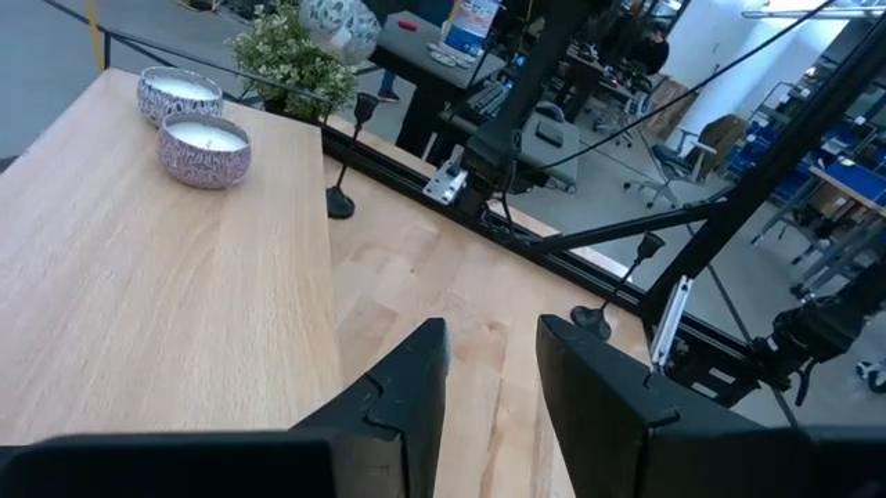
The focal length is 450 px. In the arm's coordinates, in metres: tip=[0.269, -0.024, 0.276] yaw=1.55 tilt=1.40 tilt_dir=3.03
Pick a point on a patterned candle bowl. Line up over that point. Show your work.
Patterned candle bowl: at (204, 147)
Where the gripper would land: below the image
Offset right in the image ≈ -0.155 m
Offset up in the image ≈ 0.232 m
Image right, in the arm's axes = (cos(yaw), sin(yaw)) = (cos(1.55), sin(1.55)) = (0.021, 1.000)
Image up, in the arm's axes = (-sin(yaw), cos(yaw)) = (-1.000, 0.021)
Move = offset right · image right + offset up · image up = -0.155 · (0.021, 1.000) + 0.232 · (-1.000, 0.021) = (-0.235, -0.150) m
New position = tip + move = (0.269, -0.024) + (-0.235, -0.150) = (0.034, -0.174) m
Distance to move = √((-0.235)² + (-0.150)²) = 0.279 m
Already lined up (within 0.02 m)? 0.279 ≥ 0.02, so no
